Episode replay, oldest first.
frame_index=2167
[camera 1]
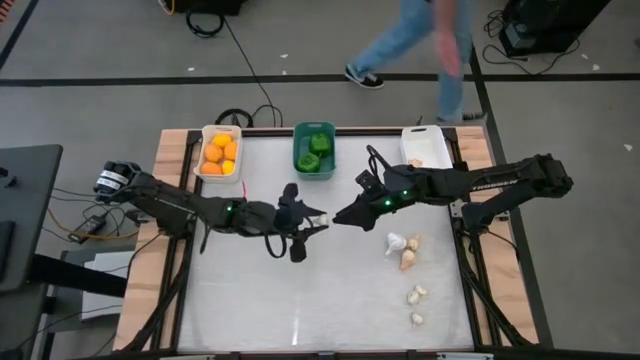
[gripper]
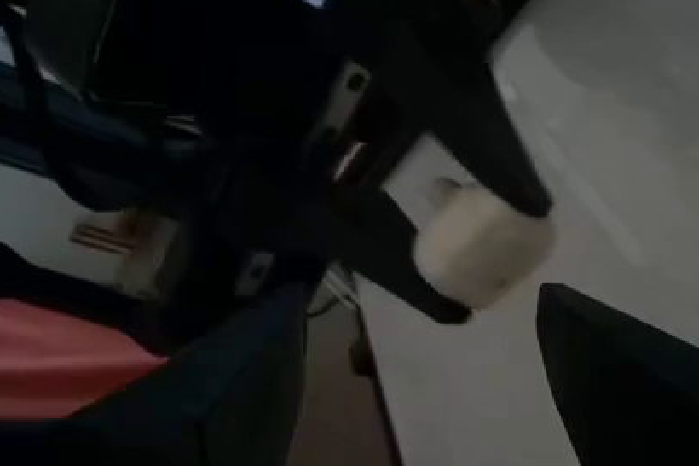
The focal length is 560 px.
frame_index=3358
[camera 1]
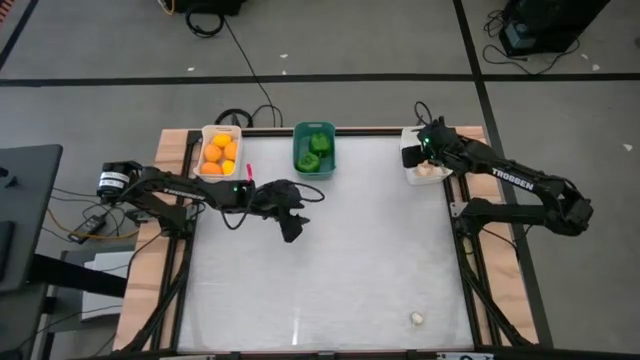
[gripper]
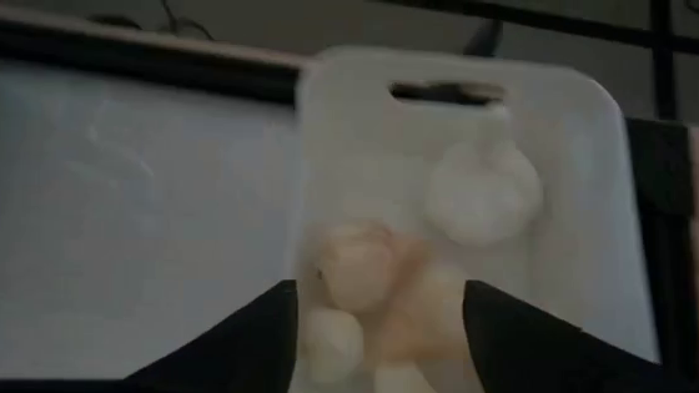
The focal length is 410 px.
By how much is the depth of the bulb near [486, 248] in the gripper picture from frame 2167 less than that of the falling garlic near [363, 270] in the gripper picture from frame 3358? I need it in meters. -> 0.055 meters
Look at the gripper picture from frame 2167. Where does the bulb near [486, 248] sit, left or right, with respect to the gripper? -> right
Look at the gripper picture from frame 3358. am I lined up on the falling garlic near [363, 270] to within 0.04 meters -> yes
